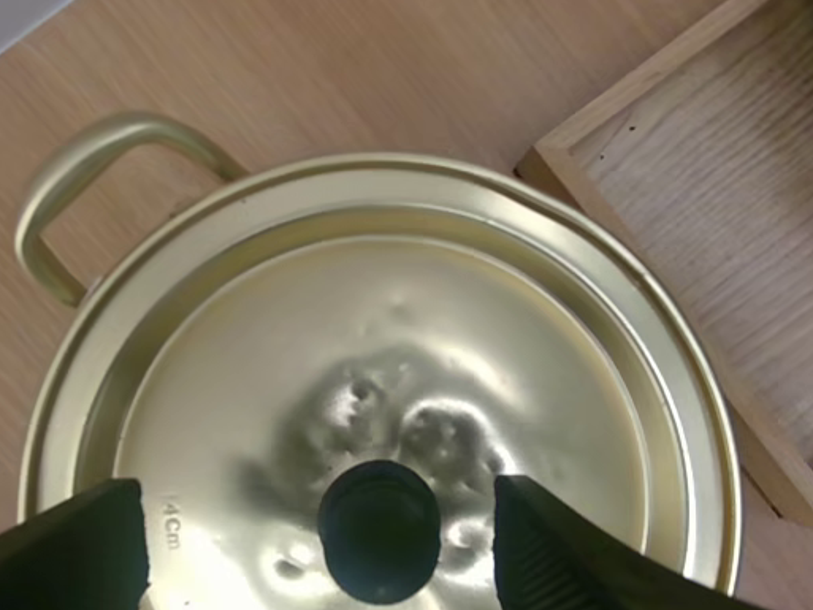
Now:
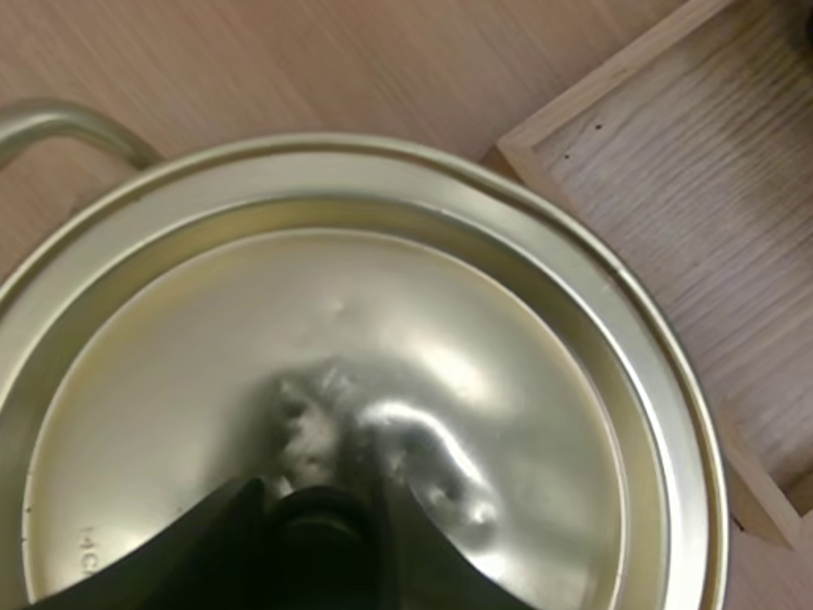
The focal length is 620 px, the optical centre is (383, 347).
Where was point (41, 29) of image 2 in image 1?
[117, 51]
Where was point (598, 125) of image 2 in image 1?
[631, 127]
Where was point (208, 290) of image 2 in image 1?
[274, 280]
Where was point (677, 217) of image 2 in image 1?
[710, 213]
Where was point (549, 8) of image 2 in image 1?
[583, 18]
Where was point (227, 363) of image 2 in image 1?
[291, 345]
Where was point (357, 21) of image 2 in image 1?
[402, 35]
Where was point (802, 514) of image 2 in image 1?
out of view
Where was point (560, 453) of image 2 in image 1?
[597, 428]
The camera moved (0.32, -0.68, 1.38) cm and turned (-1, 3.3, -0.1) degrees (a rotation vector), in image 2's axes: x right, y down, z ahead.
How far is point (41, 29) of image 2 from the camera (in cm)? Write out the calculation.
Match in image 1: (117, 51)
Lens distortion: small
Without the rotation = (117, 51) rotated by (1, -3.3, 0.1) degrees = (72, 29)
Disparity in x = 72 - 41 = 31 px
Pixels from centre = 72 - 383 = -311 px
Depth = (focal length * move right - pixels from centre * move ahead) / disparity = (620 * 0.32 - (-311) * 1.38) / 31 = (198.4 - (-429.18)) / 31 = 627.58 / 31 = 20.2 cm
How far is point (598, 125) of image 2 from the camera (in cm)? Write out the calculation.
Match in image 1: (631, 127)
Lens distortion: small
Without the rotation = (631, 127) rotated by (1, -3.3, 0.1) degrees = (592, 120)
Disparity in x = 592 - 598 = -6 px, too small to triangulate
Depth by eye ~ 20.7 cm
